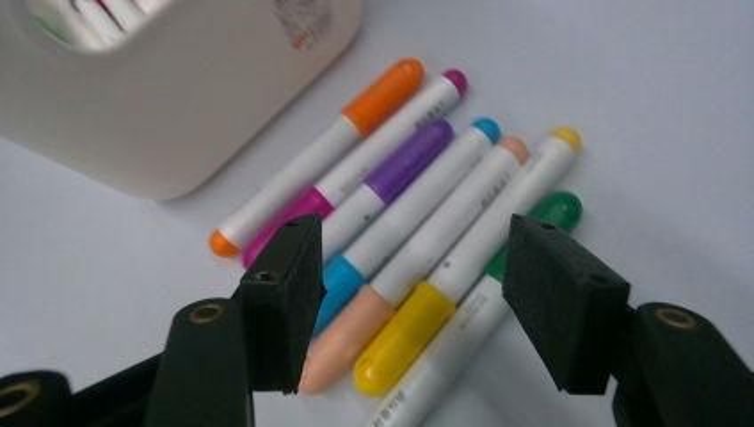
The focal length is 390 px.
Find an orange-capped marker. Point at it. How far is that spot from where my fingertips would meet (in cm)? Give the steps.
Where the fingertips would meet: at (407, 236), depth: about 11.2 cm
Orange-capped marker: at (397, 84), depth: about 19.1 cm
Ahead = object depth - fingertip depth = 19.1 - 11.2 = 7.9 cm
Right of the fingertips: about 0.1 cm
Down from the fingertips: about -7.0 cm
Distance = sqrt(ahead^2 + right^2 + down^2) = sqrt(7.9^2 + 0.1^2 + (-7.0)^2) = 10.6 cm
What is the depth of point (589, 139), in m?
0.175
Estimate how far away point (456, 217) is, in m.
0.162
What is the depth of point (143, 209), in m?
0.212
